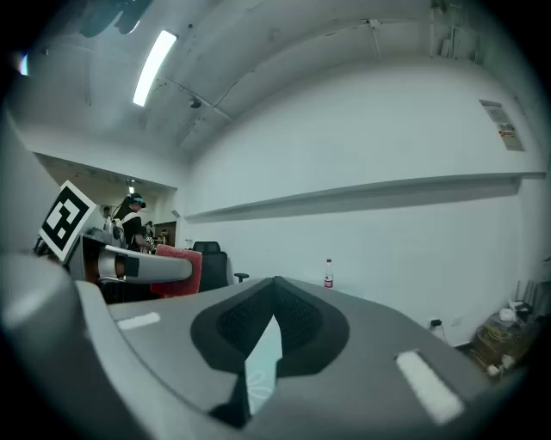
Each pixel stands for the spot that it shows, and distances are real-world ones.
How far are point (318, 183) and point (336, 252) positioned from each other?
1.934ft

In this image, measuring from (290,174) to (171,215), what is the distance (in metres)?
2.963

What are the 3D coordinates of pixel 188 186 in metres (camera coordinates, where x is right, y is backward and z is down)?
(-1.971, -2.560, -0.674)

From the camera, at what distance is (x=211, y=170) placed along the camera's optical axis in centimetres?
202.9

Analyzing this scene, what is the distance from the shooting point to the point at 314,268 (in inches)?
42.59

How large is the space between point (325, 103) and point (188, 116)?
8.008 feet

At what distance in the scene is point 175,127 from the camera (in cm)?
202.5

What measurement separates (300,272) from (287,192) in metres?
0.756

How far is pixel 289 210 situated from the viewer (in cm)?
130.5

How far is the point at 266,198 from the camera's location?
127.7cm

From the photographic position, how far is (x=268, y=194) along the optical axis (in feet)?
4.176

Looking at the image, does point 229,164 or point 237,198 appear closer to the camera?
point 237,198

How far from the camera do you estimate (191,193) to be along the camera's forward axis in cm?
238.3

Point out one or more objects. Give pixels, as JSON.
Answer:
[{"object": "held meat", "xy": [195, 281]}]

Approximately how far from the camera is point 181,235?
2.543 m

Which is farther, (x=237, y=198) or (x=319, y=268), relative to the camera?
(x=237, y=198)

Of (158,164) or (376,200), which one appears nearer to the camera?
(376,200)

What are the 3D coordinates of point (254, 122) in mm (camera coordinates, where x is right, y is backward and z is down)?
(-308, -1603, -1347)
